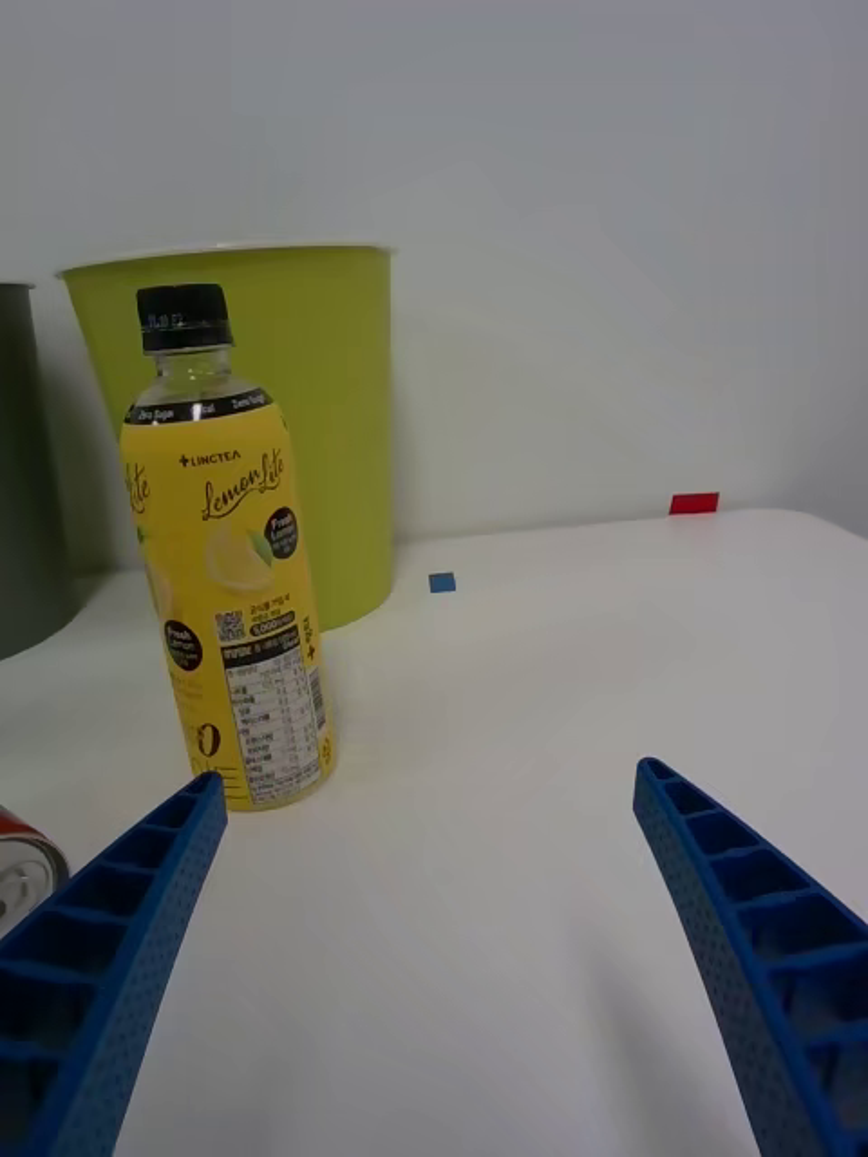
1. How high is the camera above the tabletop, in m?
roughly 0.196 m
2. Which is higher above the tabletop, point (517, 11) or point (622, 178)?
point (517, 11)
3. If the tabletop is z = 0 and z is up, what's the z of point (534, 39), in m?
roughly 0.365 m
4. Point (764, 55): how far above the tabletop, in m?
roughly 0.346 m
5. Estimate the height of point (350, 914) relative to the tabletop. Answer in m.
roughly 0.000 m
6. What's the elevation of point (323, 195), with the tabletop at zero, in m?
roughly 0.276 m
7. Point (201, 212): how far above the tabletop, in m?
roughly 0.270 m
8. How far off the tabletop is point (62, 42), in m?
roughly 0.374 m
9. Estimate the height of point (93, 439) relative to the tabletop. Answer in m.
roughly 0.114 m
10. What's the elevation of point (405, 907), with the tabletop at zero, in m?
roughly 0.000 m
